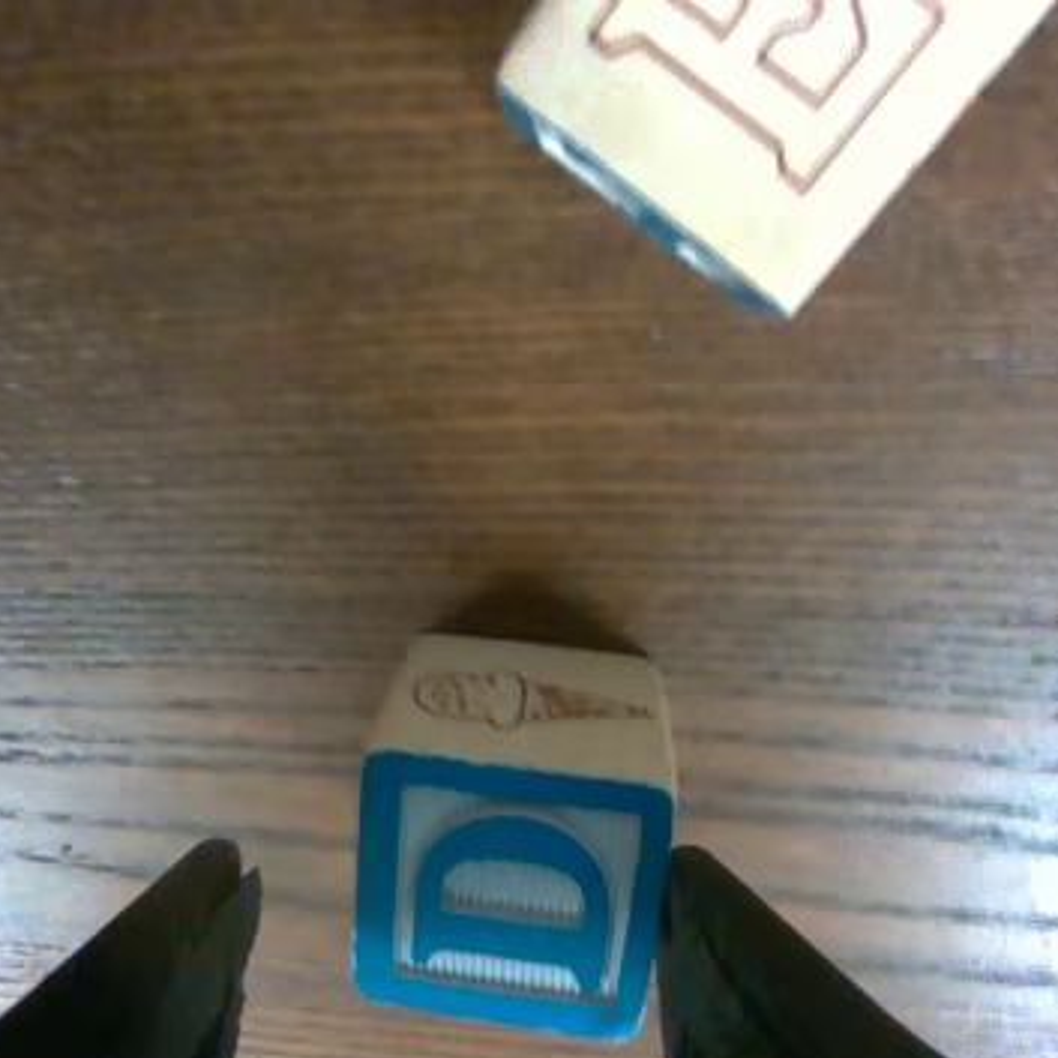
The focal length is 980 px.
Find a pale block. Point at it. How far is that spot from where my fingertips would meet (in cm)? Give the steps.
Where the fingertips would meet: pixel (445, 894), depth ≈ 9.5 cm
Pale block: pixel (520, 768), depth ≈ 9.0 cm
Ahead = object depth - fingertip depth = 9.0 - 9.5 = -0.5 cm
Right of the fingertips ≈ 0.7 cm
Down from the fingertips ≈ -1.3 cm
Distance = √(ahead² + right² + down²) = √((-0.5)² + 0.7² + (-1.3)²) = 1.6 cm
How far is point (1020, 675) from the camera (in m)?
0.11
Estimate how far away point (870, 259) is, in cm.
10.2
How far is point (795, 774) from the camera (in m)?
0.12
